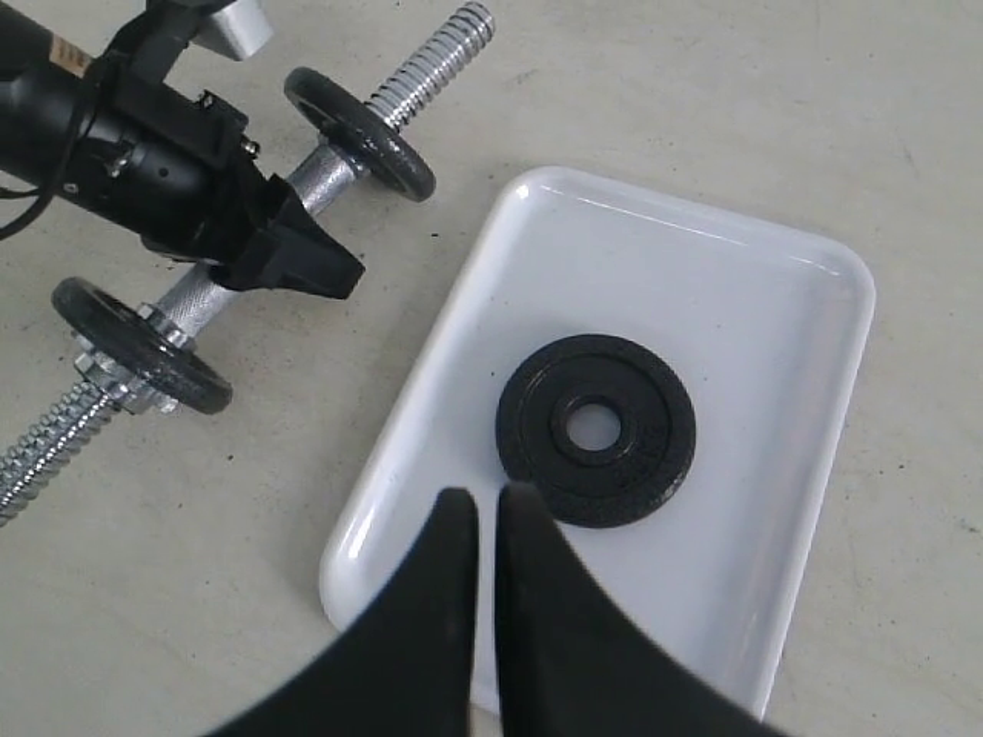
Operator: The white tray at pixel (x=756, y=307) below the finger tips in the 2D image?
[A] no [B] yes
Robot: [A]
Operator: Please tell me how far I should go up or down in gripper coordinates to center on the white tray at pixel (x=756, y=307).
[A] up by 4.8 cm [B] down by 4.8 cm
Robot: [B]
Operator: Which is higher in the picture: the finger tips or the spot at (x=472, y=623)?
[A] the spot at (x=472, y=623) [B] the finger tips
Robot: [B]
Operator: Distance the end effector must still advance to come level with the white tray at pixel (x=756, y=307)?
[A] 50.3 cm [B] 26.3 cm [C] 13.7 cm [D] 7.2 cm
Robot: [B]
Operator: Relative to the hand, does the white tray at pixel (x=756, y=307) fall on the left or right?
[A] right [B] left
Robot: [A]
